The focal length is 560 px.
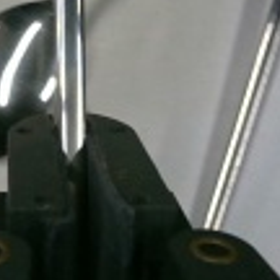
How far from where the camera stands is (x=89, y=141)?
3.88 inches

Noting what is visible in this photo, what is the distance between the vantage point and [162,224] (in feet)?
0.258

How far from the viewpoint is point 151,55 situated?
0.186m

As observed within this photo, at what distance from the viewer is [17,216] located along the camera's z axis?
76 millimetres

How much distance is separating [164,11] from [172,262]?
13.3 cm

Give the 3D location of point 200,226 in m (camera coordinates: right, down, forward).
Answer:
(0.016, 0.025, 0.169)

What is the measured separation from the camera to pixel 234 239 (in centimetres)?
7.8

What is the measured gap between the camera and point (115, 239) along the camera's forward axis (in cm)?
8.0

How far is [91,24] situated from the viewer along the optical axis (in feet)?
0.616

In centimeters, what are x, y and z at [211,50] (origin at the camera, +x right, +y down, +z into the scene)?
(2.2, -2.9, 18.8)

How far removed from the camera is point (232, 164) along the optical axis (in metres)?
0.175

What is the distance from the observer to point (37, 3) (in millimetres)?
173

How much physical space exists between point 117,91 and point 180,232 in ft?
0.345

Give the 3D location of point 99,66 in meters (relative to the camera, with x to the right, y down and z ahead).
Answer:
(-0.013, -0.024, 0.183)
